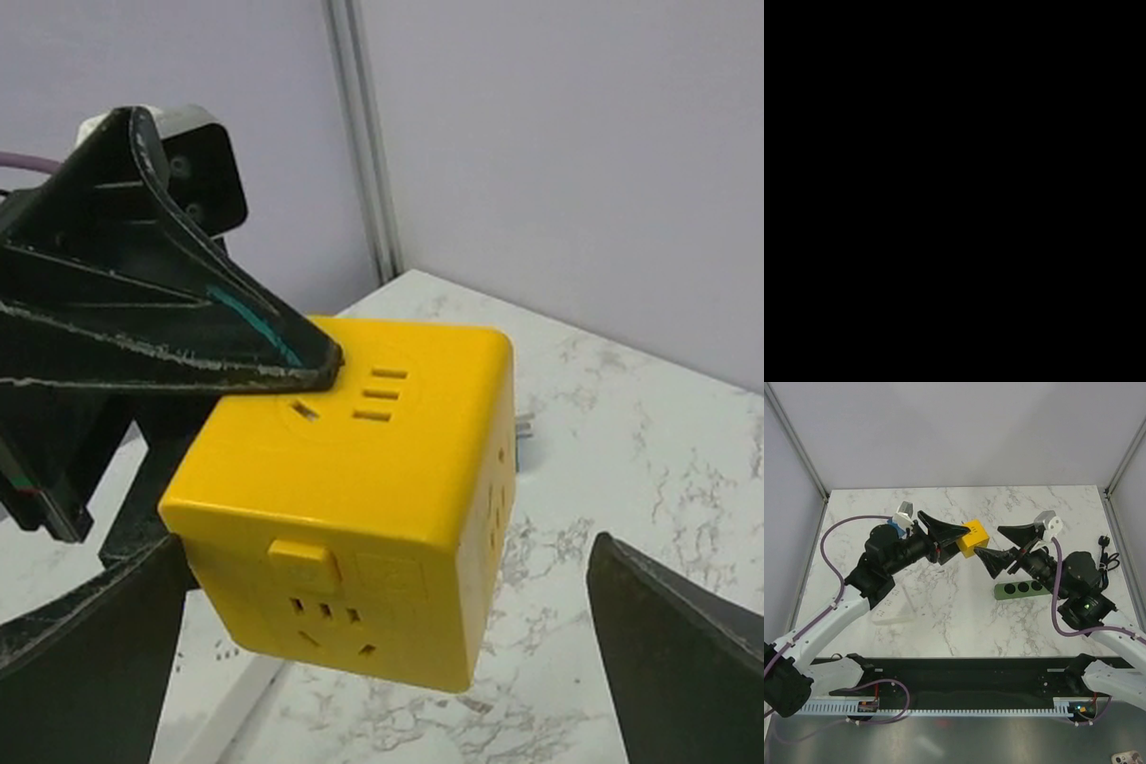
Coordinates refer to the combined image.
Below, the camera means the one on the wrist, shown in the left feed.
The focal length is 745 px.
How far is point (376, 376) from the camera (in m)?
0.156
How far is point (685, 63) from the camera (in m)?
0.559
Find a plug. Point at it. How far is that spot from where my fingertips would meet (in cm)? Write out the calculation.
Where the fingertips would meet: pixel (384, 560), depth ≈ 14.9 cm
Plug: pixel (351, 484), depth ≈ 13.7 cm
Forward = object depth - fingertip depth = 13.7 - 14.9 = -1.2 cm
Right of the fingertips ≈ -0.6 cm
Down from the fingertips ≈ -1.6 cm
Total distance = √(forward² + right² + down²) = √((-1.2)² + (-0.6)² + (-1.6)²) = 2.1 cm
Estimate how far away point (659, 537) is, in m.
0.575
